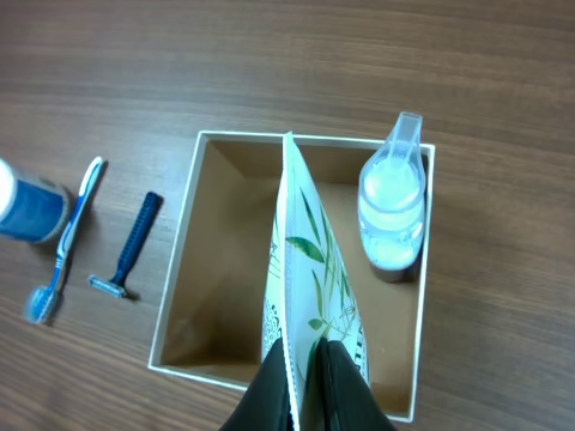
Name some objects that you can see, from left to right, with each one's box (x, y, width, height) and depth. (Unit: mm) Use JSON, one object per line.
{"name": "blue toothbrush", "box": [24, 157, 81, 167], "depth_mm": 407}
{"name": "blue razor", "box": [89, 192, 73, 107], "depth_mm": 404}
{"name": "cardboard box", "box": [149, 132, 286, 289], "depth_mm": 347}
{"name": "clear plastic bottle", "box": [358, 113, 67, 158], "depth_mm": 207}

